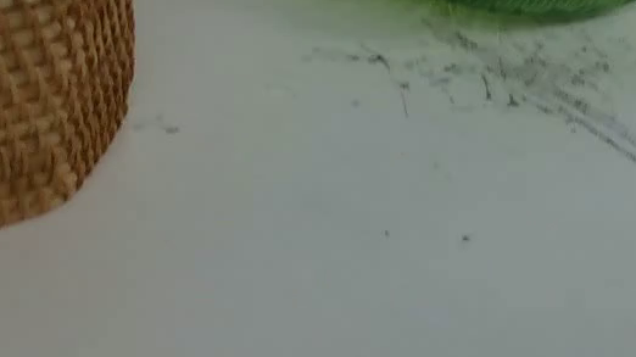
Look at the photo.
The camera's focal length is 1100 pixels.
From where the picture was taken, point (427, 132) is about 0.479 meters away.
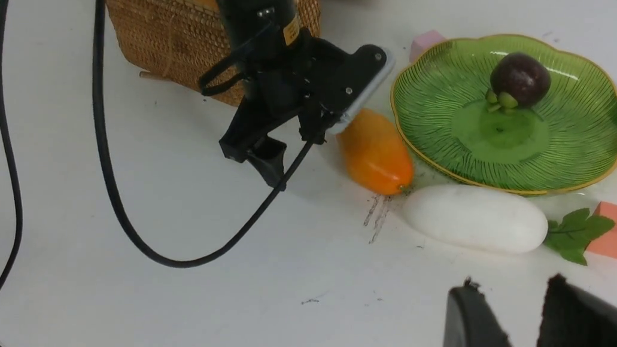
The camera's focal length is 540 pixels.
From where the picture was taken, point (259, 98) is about 0.446 meters away.
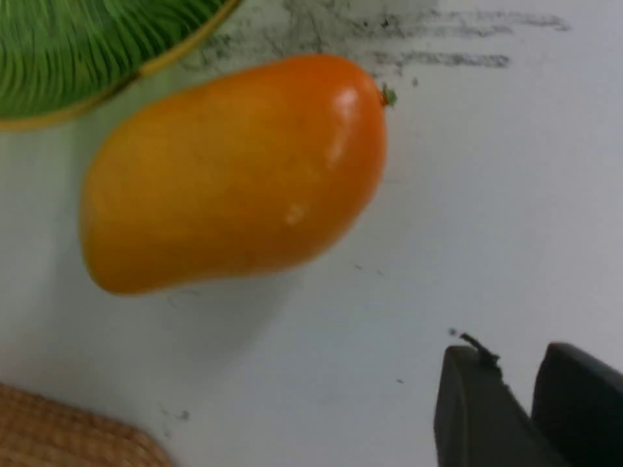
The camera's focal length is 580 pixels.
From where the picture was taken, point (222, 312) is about 0.246 meters away.
